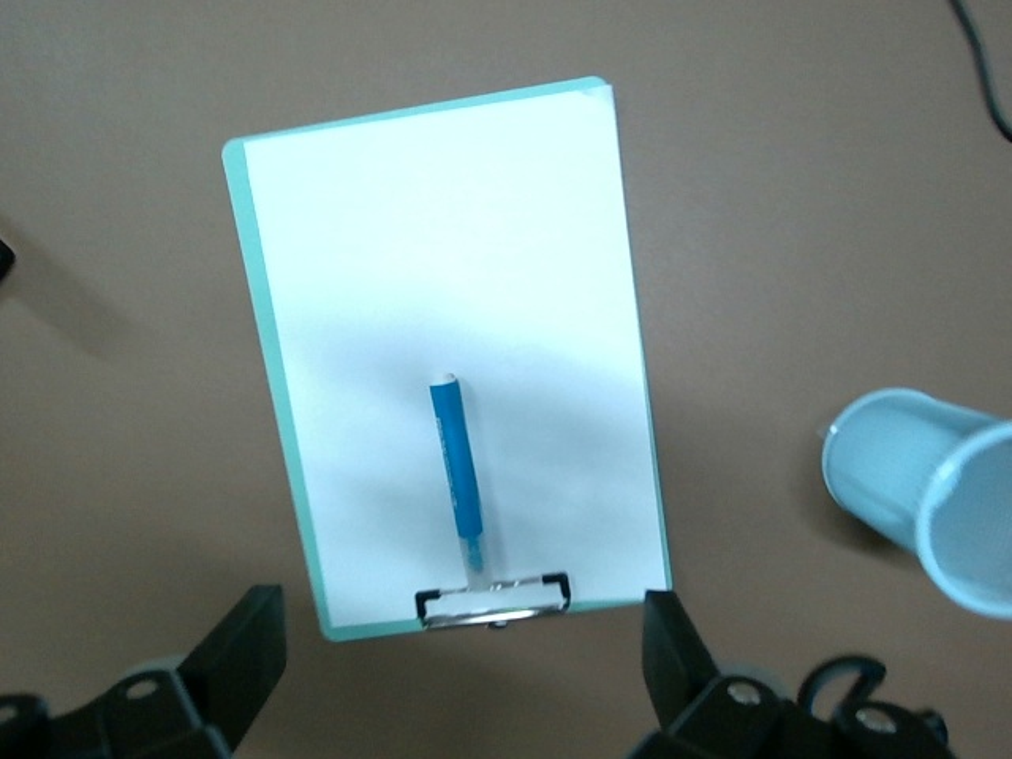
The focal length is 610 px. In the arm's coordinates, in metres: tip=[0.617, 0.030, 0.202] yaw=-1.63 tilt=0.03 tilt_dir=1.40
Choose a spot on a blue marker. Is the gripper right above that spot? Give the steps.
Blue marker: pixel (448, 404)
Going straight down, the gripper lands at: (499, 444)
Error right in the image: about -0.029 m
Error up in the image: about 0.026 m
Image right, in the arm's axes = (cos(yaw), sin(yaw)) = (cos(-1.63), sin(-1.63)) = (-0.059, -0.998)
Image up, in the arm's axes = (-sin(yaw), cos(yaw)) = (0.998, -0.059)
Move = error right * image right + error up * image up = -0.029 * (-0.059, -0.998) + 0.026 * (0.998, -0.059) = (0.028, 0.027) m
Goal = tip + move = (0.617, 0.030) + (0.028, 0.027) = (0.645, 0.057) m
Length of the move = sqrt(0.028^2 + 0.027^2) = 0.039 m
Lined up (within 0.02 m)? 0.039 >= 0.02, so no
